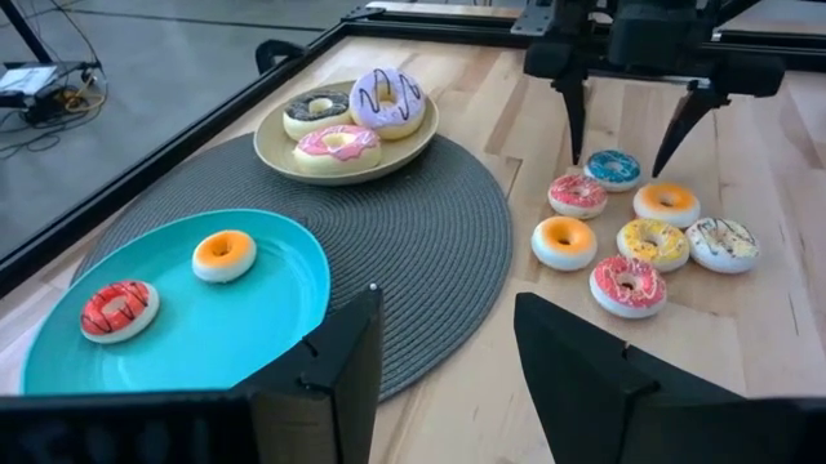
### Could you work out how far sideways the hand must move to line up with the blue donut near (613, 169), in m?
Right by 0.166 m

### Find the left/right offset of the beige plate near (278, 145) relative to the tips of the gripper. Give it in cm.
Left by 16.2 cm

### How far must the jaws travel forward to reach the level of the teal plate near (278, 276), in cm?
20.0 cm

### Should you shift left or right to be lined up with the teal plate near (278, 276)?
Left

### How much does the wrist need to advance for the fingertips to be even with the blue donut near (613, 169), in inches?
10.9 in

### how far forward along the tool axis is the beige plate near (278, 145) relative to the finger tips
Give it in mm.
362 mm

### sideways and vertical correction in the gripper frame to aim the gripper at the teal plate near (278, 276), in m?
Left by 0.120 m, then down by 0.087 m

